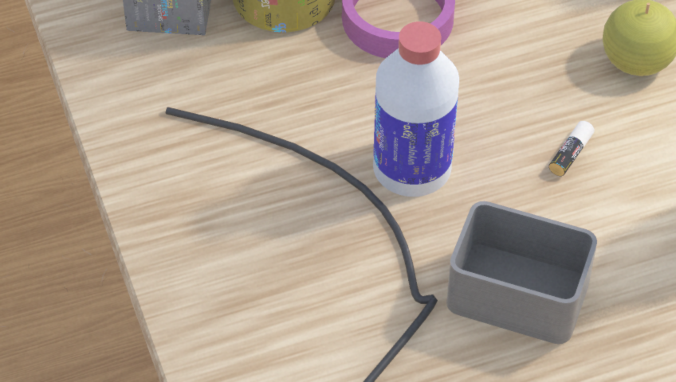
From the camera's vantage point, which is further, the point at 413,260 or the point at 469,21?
the point at 469,21

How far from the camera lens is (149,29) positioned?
57.63 inches

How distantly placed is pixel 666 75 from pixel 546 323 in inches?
11.13

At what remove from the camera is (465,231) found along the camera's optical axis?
1.279 meters

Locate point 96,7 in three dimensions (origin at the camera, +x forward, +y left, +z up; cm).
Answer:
(148.5, 20.0, 15.3)

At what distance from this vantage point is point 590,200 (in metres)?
1.362

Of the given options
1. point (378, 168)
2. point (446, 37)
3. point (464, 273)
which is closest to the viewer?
point (464, 273)

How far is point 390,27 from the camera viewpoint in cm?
147.3

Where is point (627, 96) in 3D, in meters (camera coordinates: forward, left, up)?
(1.427, -0.232, 0.075)

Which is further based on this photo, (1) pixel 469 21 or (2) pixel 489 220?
(1) pixel 469 21

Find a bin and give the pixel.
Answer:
(520, 271)

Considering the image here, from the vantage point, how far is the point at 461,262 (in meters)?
1.303

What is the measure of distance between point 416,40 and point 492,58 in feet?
0.656

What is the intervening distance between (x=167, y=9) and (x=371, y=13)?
171 mm

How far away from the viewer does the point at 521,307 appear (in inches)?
49.67

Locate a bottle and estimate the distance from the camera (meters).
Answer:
(415, 114), 1.287 meters

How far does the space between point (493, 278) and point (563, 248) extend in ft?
0.184

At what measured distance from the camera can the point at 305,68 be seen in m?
1.444

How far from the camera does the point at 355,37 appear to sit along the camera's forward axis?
4.771ft
